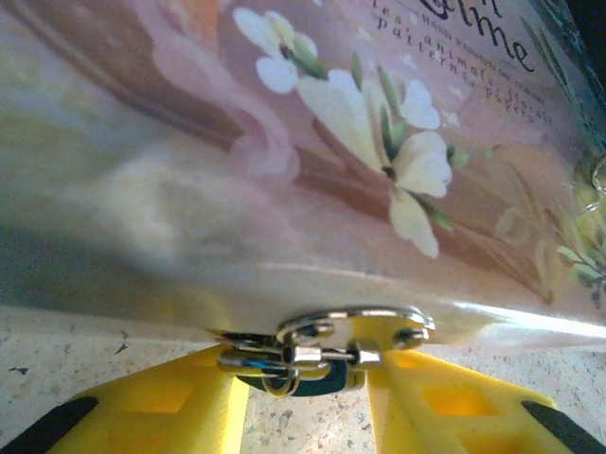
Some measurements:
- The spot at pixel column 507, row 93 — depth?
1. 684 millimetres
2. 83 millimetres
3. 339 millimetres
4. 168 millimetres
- 2. 83 millimetres
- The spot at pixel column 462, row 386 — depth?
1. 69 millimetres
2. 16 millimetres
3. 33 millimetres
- 1. 69 millimetres
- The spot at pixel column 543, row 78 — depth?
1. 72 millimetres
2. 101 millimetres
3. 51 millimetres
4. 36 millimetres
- 2. 101 millimetres
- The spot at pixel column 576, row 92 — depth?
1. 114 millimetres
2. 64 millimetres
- 1. 114 millimetres
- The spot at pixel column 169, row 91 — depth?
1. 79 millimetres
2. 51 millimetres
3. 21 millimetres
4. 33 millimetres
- 4. 33 millimetres
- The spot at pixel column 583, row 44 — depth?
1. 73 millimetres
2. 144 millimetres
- 2. 144 millimetres
